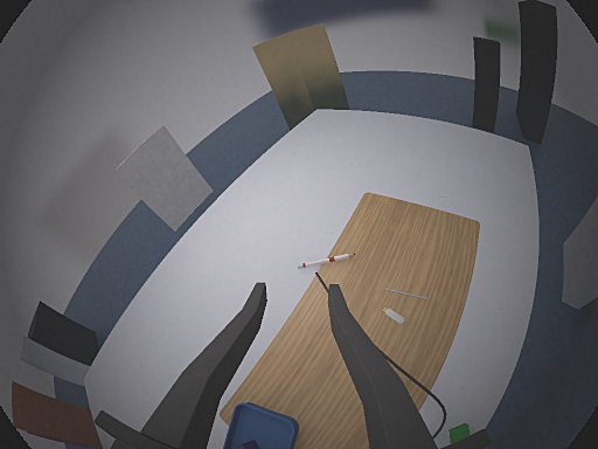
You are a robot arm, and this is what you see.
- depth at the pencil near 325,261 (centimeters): 43.7
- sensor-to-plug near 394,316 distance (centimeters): 32.3
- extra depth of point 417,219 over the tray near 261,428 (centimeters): 16.5
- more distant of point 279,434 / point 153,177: point 153,177
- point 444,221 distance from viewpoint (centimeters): 39.7
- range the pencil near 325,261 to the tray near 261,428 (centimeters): 35.8
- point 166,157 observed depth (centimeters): 186.3
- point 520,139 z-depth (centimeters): 129.1
